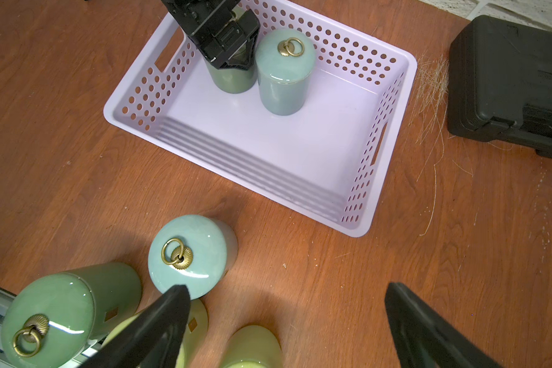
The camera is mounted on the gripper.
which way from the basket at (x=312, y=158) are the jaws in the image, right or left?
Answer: left
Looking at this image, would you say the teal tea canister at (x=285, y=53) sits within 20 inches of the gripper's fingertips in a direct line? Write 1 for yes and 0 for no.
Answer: 1
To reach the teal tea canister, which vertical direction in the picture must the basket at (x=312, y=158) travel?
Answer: up
